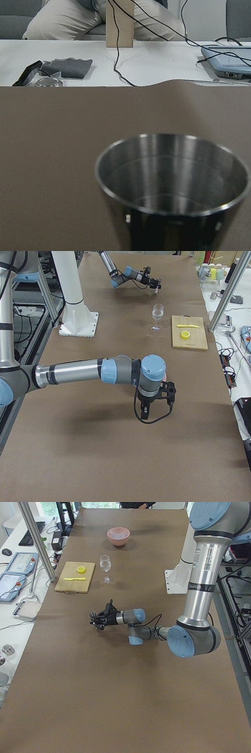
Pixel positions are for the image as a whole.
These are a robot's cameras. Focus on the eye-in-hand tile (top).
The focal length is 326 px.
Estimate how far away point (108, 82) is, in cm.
81.2
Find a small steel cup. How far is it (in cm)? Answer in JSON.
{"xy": [173, 185], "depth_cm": 23.4}
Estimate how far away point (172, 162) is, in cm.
23.6
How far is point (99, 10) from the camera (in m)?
1.423
